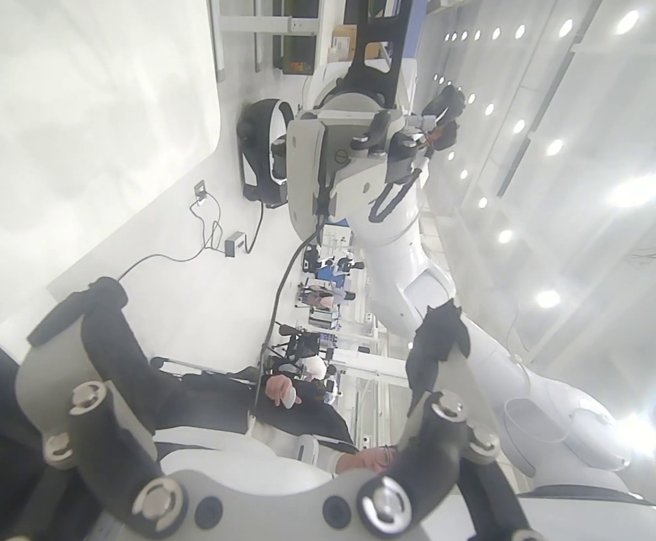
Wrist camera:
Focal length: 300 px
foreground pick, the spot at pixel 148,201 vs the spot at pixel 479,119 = spot at pixel 148,201
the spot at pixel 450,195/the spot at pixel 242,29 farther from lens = spot at pixel 450,195
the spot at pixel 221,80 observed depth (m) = 1.8
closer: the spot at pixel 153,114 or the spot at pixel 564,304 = spot at pixel 153,114
